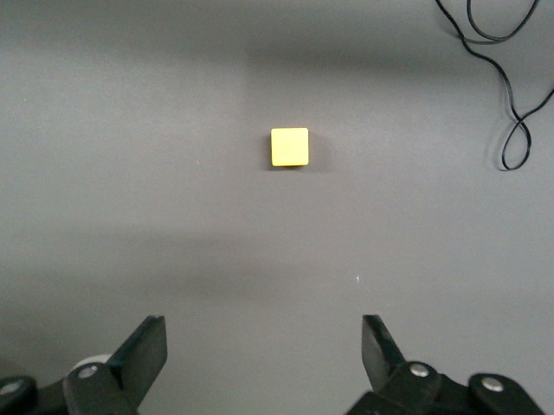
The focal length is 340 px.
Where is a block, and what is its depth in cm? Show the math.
Position in the image: (289, 147)
Edges: (270, 147), (309, 147)
Span in the image = 309 - 270 = 39 px
True span ~ 5.3 cm
Depth = focal length * true span / span in the image = 340 * 5.3 / 39 = 46.2 cm
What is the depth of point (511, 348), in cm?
53.6
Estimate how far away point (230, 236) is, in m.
0.53
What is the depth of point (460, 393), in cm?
10.0
